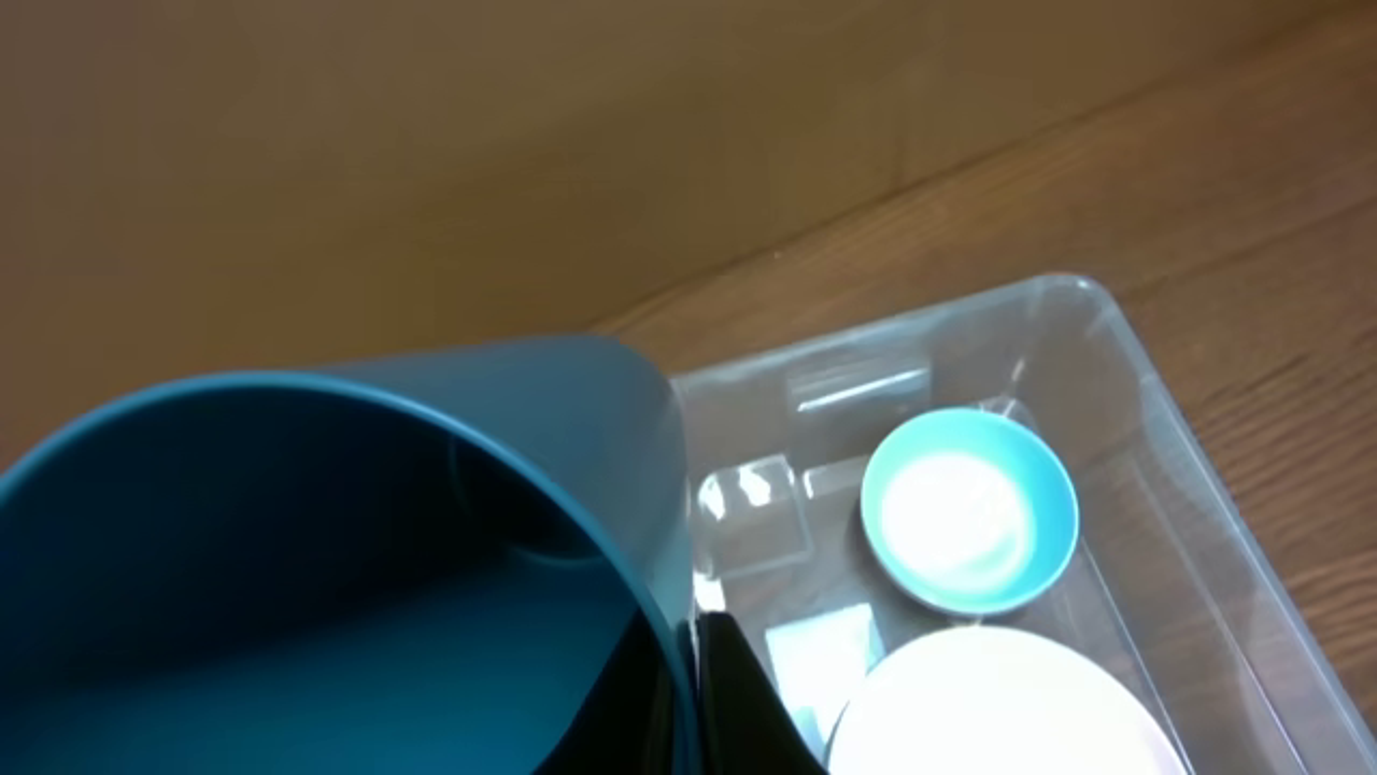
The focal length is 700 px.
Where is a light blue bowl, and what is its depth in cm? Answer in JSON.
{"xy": [969, 494], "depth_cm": 44.5}
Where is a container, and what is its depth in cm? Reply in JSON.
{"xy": [1169, 603], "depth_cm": 42.3}
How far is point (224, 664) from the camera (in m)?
0.113
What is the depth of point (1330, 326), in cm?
47.6
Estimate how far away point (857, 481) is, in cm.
49.4
